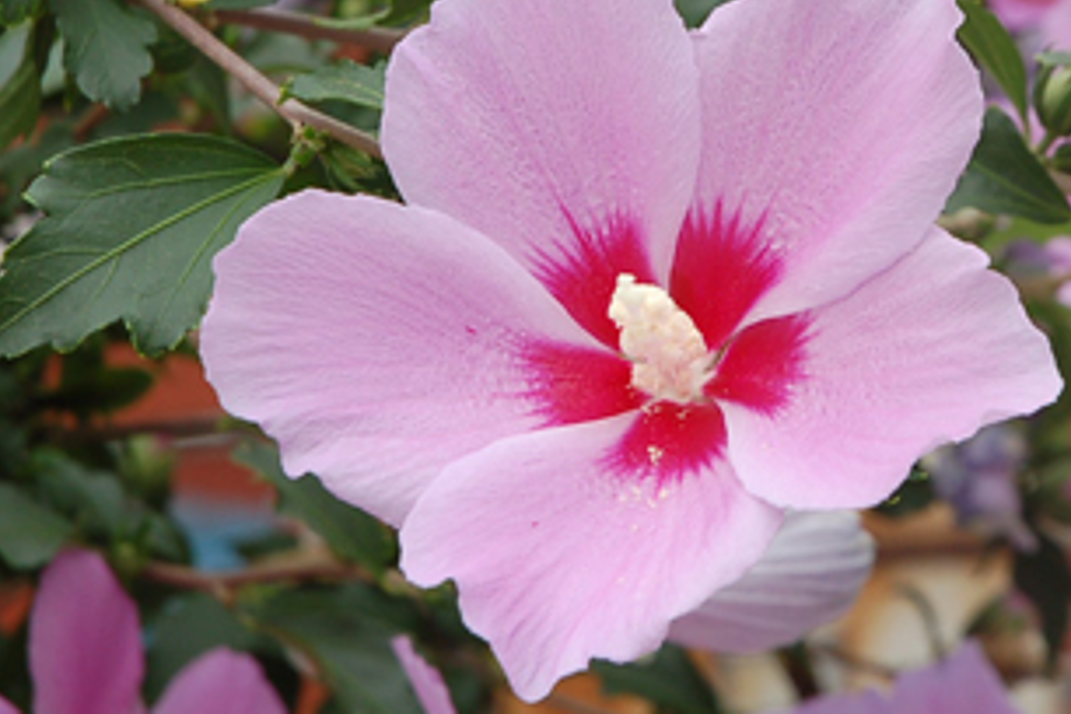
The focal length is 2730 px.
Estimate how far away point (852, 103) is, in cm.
33.0
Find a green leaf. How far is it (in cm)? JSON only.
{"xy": [120, 246], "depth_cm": 35.4}
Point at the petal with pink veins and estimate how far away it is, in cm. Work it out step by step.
Position in the image: (390, 344)
Edge pixels: (211, 306), (631, 397)
Apparent span = √((631 − 211)² + (397 − 306)²) = 430 px
True span ≈ 5.1 cm
Distance from the camera = focal length × true span / apparent span = 2730 × 5.1 / 430 = 32.4 cm
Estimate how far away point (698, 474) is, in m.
0.327
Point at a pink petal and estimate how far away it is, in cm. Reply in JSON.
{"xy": [551, 99], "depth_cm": 33.2}
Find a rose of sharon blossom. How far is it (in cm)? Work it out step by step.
Position in the image: (631, 285)
Edge pixels: (288, 453), (981, 103)
Apparent span = √((981 − 288)² + (453 − 103)²) = 776 px
True span ≈ 9.3 cm
Distance from the camera = focal length × true span / apparent span = 2730 × 9.3 / 776 = 32.7 cm
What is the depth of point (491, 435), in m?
0.326
